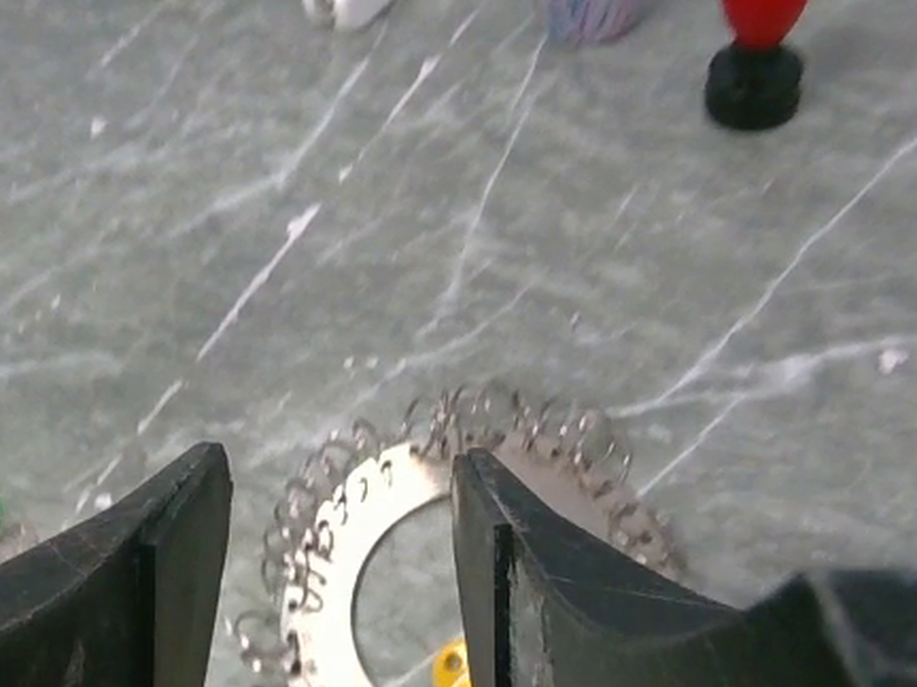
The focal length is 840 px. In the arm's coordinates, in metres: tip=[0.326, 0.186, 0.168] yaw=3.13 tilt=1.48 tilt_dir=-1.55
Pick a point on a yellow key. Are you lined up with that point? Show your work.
Yellow key: pixel (448, 664)
Spot straight below the gripper: (495, 671)
Error right in the picture ≈ -0.016 m
Error up in the picture ≈ 0.004 m
Picture right, in the arm's axes = (cos(yaw), sin(yaw)) = (cos(3.13), sin(3.13)) = (-1.000, 0.012)
Picture up, in the arm's axes = (-sin(yaw), cos(yaw)) = (-0.012, -1.000)
Move = error right * picture right + error up * picture up = -0.016 * (-1.000, 0.012) + 0.004 * (-0.012, -1.000) = (0.016, -0.004) m
New position = tip + move = (0.326, 0.186) + (0.016, -0.004) = (0.342, 0.182) m
Distance to move = sqrt(0.016^2 + (-0.004)^2) = 0.016 m
Lined up (within 0.02 m)? 0.016 < 0.02, so yes
